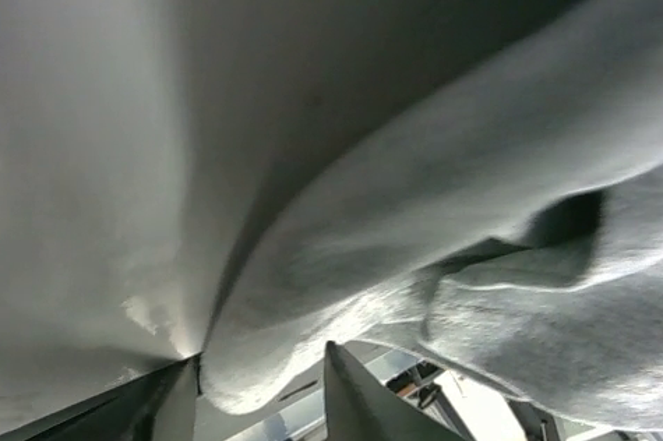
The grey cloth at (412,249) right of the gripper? yep
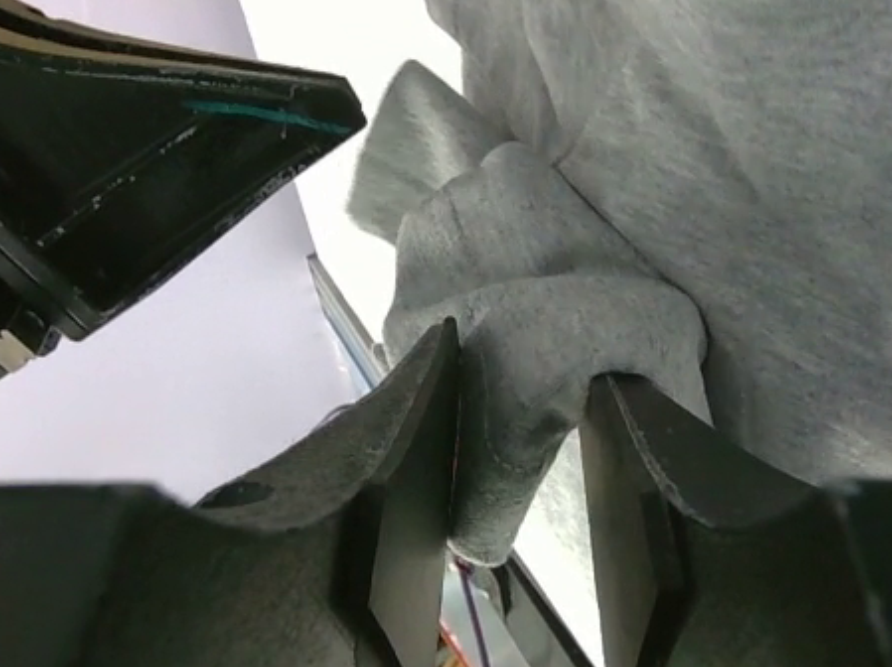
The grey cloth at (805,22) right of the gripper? yep
